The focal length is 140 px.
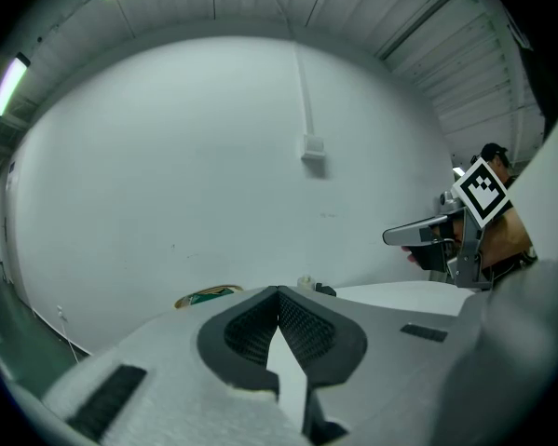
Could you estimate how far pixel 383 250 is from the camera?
0.638 meters

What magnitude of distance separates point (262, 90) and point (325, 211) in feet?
2.001

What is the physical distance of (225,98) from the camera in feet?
1.475

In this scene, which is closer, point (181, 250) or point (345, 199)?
point (181, 250)

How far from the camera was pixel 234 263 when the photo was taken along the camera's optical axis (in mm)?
486

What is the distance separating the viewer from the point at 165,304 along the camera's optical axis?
427 millimetres

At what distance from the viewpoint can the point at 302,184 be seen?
1.740ft

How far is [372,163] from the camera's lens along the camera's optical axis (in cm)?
61.1

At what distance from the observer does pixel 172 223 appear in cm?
43.3

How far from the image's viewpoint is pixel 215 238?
1.541 feet

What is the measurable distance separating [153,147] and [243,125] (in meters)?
0.377

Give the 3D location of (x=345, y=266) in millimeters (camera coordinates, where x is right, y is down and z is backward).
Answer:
(292, 195, -579)

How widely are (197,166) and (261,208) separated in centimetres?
28.1

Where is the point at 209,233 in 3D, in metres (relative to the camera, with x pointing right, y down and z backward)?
(-0.246, 0.037, -0.464)

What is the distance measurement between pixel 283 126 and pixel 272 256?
526 millimetres

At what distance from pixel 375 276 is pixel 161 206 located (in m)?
1.013

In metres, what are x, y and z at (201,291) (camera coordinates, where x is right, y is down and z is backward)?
(-0.264, 0.239, -0.421)

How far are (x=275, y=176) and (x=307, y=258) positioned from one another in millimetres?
342

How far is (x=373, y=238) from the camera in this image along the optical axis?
618mm

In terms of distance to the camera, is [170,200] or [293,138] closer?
[170,200]

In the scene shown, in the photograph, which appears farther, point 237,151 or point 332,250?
point 332,250
